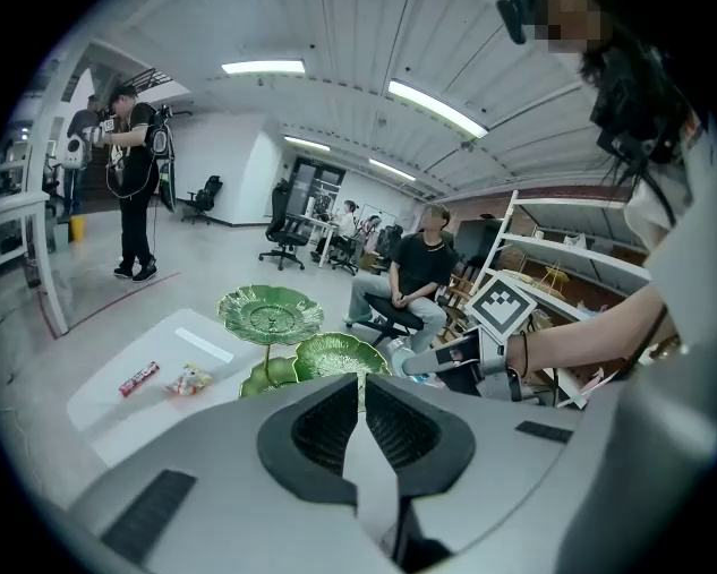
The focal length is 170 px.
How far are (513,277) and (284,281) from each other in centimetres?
236.9

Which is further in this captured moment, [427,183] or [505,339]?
[427,183]

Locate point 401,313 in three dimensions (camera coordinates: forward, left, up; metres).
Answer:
(1.145, -0.296, -0.180)

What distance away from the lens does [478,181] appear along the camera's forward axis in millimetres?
2859

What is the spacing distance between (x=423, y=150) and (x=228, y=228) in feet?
14.535

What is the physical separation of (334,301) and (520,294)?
1829 mm

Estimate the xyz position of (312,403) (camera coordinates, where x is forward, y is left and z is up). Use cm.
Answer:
(6.7, 2.1, -5.3)

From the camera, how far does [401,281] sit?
1315mm

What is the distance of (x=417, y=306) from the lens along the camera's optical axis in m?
1.124

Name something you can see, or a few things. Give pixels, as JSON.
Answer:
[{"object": "candy", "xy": [188, 382]}, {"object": "bar", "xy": [138, 379]}]

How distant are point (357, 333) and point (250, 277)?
1283 mm

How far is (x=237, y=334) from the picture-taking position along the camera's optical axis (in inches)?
7.21

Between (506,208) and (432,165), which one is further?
(432,165)

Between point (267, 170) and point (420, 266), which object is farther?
point (267, 170)

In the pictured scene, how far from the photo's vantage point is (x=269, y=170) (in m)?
3.778

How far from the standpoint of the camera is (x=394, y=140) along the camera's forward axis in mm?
2834

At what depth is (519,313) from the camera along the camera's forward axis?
14.7cm

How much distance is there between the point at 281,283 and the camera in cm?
184.5
